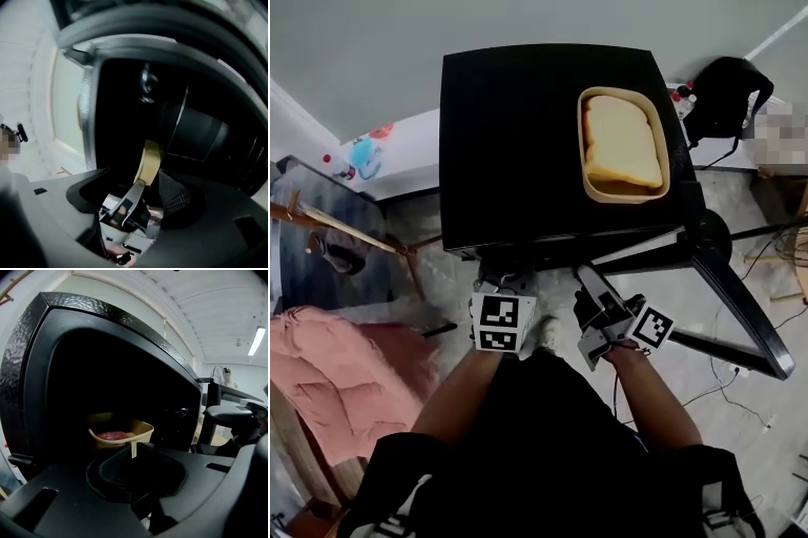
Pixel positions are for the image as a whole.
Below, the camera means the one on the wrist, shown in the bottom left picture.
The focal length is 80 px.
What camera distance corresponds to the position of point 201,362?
207.8cm

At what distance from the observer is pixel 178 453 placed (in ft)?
0.209

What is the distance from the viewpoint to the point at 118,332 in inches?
1.83

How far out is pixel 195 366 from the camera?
2.026 metres

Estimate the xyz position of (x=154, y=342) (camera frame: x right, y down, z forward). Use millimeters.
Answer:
(21, -62, 67)

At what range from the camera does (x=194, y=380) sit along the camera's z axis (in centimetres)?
14.7

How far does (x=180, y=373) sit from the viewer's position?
0.103 m

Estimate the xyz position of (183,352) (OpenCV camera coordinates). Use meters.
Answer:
(1.252, -1.297, 1.569)

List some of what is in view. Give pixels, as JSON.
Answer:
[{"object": "dark fridge", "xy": [99, 327]}, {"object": "beige container", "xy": [120, 433]}]

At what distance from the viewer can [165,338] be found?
3.552 feet

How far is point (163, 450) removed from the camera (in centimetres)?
7.6
